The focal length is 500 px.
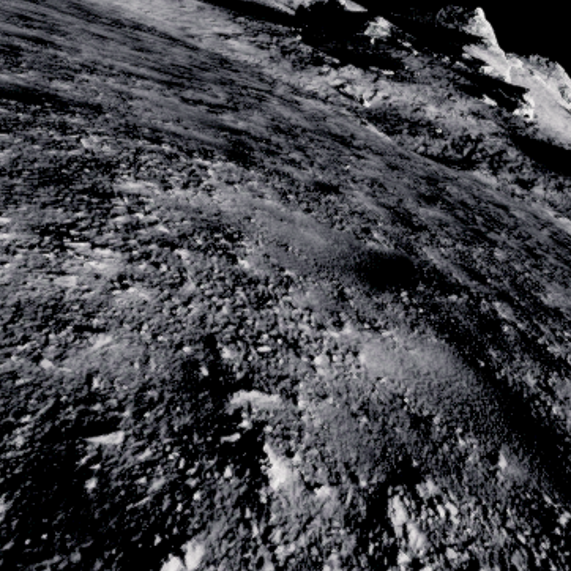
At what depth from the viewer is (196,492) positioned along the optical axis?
1.14 meters

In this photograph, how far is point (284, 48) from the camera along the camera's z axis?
32.4 m

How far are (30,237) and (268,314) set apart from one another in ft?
3.02

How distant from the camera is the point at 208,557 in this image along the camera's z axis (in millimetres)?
1025

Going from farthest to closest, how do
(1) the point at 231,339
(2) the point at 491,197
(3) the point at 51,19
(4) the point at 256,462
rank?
(2) the point at 491,197 > (3) the point at 51,19 > (1) the point at 231,339 > (4) the point at 256,462

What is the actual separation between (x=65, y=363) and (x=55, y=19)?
463 inches

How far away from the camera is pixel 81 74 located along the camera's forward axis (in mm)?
6079

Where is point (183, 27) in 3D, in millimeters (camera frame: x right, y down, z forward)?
(-5640, -14374, 26700)

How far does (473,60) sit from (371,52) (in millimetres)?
16412

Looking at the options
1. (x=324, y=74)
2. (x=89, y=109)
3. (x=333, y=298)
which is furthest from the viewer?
(x=324, y=74)

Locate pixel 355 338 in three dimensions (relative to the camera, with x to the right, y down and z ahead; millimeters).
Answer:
(317, 222, 2285)

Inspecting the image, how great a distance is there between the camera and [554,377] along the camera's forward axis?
3.01 m

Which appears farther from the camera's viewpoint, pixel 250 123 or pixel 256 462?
pixel 250 123

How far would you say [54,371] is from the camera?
1275 millimetres

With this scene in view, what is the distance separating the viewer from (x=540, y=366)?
3.09m

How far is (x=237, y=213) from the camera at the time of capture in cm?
328

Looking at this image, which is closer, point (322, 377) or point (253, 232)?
point (322, 377)

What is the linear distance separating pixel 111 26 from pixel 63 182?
1479cm

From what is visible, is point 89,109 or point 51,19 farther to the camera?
point 51,19

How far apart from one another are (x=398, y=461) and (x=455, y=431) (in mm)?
440

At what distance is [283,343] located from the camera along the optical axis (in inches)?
76.1

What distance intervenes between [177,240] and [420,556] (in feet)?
5.34

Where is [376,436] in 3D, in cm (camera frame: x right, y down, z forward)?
(29, 46, 165)
